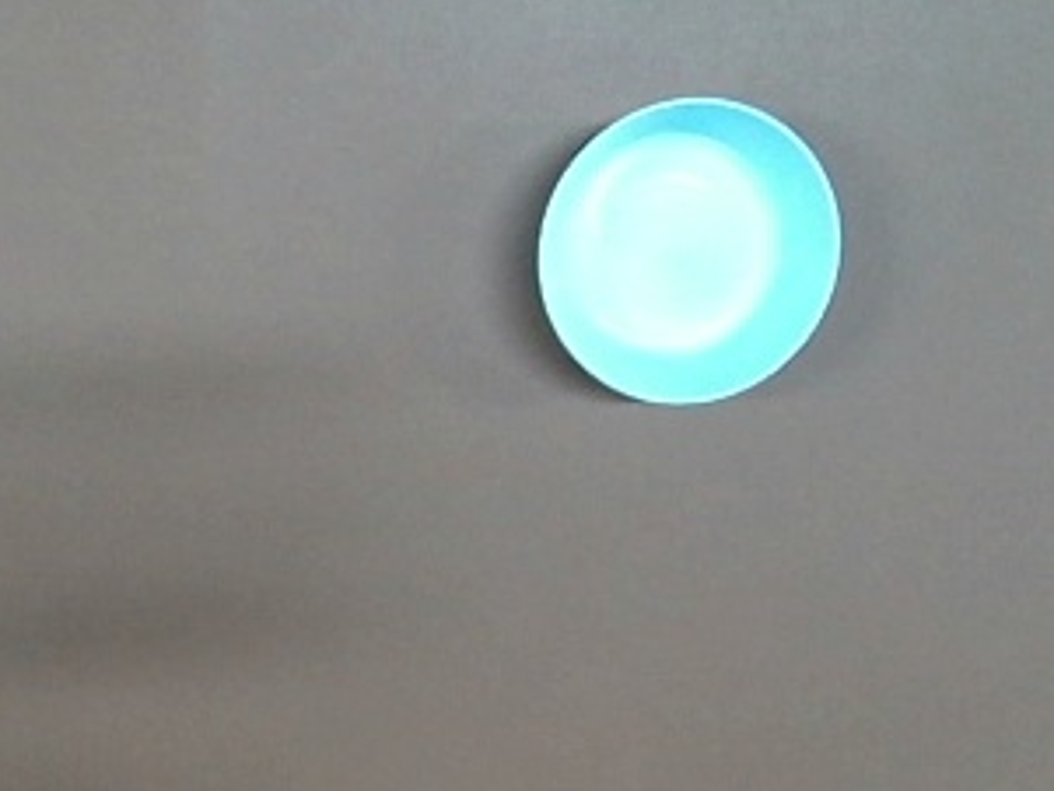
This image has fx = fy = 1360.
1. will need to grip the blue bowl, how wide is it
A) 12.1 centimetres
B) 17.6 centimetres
A
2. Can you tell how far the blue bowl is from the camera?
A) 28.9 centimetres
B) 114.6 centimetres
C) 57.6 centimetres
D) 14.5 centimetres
C
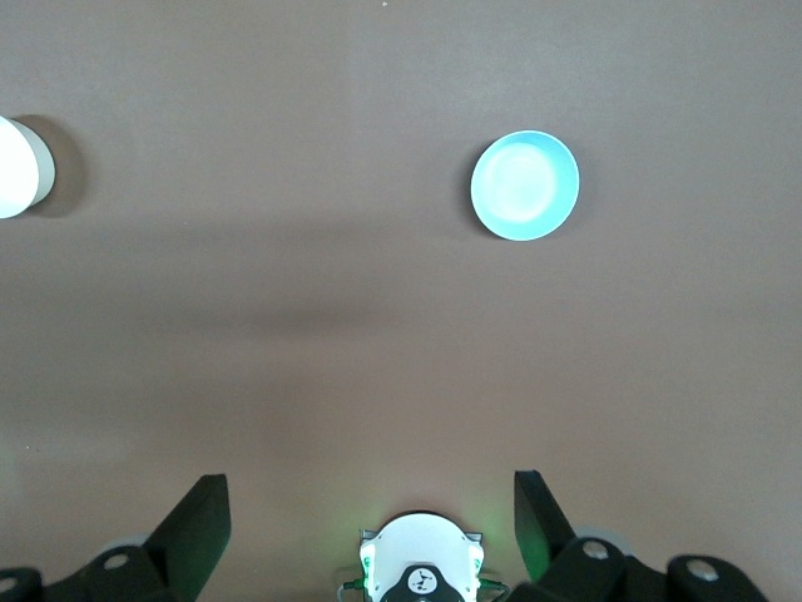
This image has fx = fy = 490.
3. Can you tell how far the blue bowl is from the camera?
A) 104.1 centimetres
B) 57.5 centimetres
B
